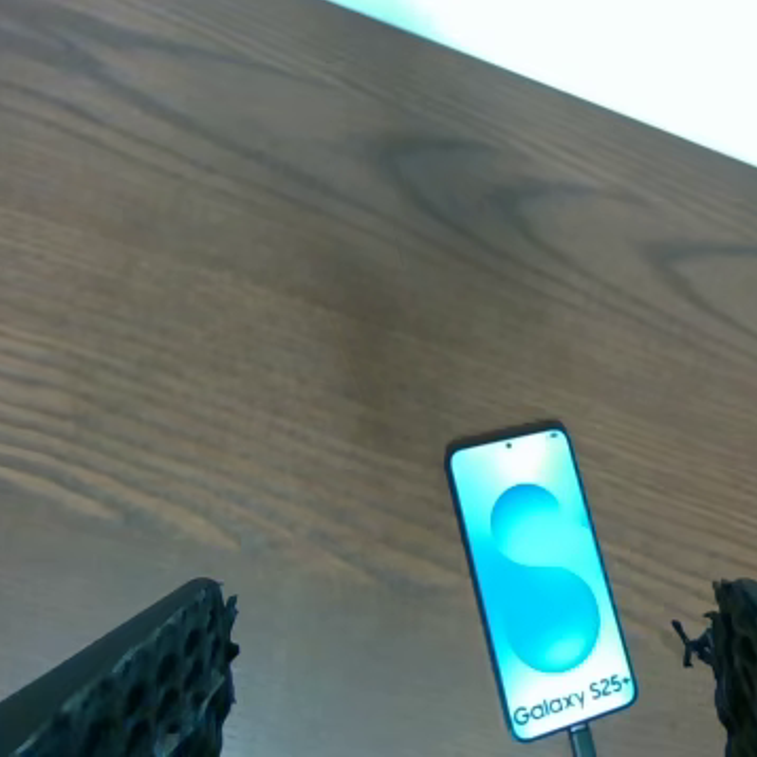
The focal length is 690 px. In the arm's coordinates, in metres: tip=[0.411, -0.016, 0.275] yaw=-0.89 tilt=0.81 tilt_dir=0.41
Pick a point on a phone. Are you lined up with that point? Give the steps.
Phone: at (538, 574)
Spot straight below the gripper: (315, 603)
Error right in the image ≈ 0.116 m
Error up in the image ≈ 0.016 m
Image right, in the arm's axes = (cos(yaw), sin(yaw)) = (cos(-0.89), sin(-0.89)) = (0.629, -0.777)
Image up, in the arm's axes = (-sin(yaw), cos(yaw)) = (0.777, 0.629)
Move = error right × image right + error up × image up = 0.116 × (0.629, -0.777) + 0.016 × (0.777, 0.629) = (0.085, -0.080) m
Goal = tip + move = (0.411, -0.016) + (0.085, -0.080) = (0.496, -0.096) m
Length of the move = √(0.085² + (-0.080)²) = 0.117 m
Lined up (within 0.02 m)? 0.117 ≥ 0.02, so no
